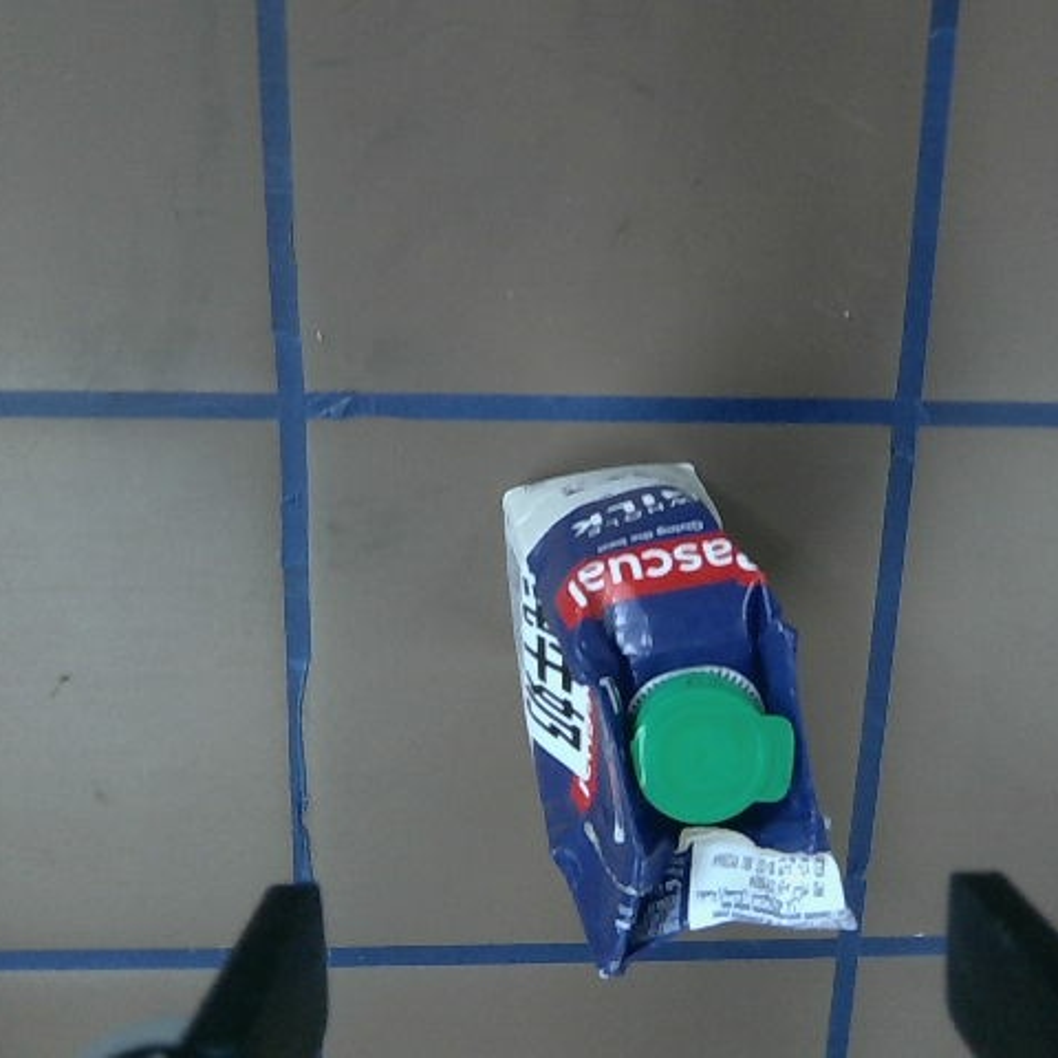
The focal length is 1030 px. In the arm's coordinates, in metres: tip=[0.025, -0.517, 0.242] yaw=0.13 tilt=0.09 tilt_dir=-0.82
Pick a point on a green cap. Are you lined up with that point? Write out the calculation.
Green cap: pixel (713, 754)
Going straight down, the gripper lands at: (594, 745)
Offset right in the image ≈ 0.025 m
Offset up in the image ≈ -0.001 m
Image right, in the arm's axes = (cos(yaw), sin(yaw)) = (cos(0.13), sin(0.13)) = (0.992, 0.130)
Image up, in the arm's axes = (-sin(yaw), cos(yaw)) = (-0.130, 0.992)
Move = offset right · image right + offset up · image up = 0.025 · (0.992, 0.130) + (-0.001) · (-0.130, 0.992) = (0.025, 0.002) m
Goal = tip + move = (0.025, -0.517) + (0.025, 0.002) = (0.050, -0.515) m
Distance to move = √(0.025² + 0.002²) = 0.025 m
Lined up (within 0.02 m)? 0.025 ≥ 0.02, so no
